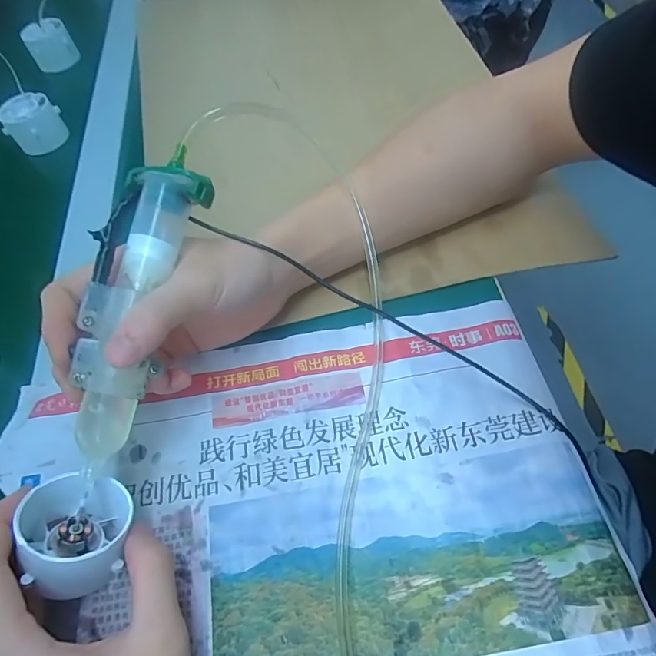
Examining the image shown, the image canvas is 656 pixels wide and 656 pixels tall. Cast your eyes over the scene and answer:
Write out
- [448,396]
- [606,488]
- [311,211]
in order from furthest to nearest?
[606,488], [311,211], [448,396]

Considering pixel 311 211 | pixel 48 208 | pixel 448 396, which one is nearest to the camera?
pixel 448 396

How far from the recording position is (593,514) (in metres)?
0.24

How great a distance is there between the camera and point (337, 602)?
0.22 metres

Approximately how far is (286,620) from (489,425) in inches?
6.18

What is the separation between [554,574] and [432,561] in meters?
0.06

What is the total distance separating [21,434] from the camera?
276mm

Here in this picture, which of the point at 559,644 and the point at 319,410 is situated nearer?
the point at 559,644

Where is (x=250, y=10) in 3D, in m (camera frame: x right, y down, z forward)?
(-0.111, -0.453, 0.674)

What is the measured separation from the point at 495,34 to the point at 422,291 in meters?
0.73

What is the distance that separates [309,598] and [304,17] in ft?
2.48

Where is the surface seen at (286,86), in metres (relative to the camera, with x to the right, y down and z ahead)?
(-0.067, -0.387, 0.750)

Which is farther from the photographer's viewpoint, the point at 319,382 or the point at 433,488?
the point at 319,382

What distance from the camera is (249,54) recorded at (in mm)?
737

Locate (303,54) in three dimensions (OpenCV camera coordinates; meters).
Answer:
(-0.037, -0.418, 0.718)

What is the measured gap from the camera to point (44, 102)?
0.47m

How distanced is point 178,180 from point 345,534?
20.9cm

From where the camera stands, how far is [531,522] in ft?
0.77

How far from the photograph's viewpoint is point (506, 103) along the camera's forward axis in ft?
1.06

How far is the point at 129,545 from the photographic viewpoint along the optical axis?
0.688 ft

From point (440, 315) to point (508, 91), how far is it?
16.5 centimetres

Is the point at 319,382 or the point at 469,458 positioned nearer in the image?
the point at 469,458

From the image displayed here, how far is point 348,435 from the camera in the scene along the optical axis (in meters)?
0.27
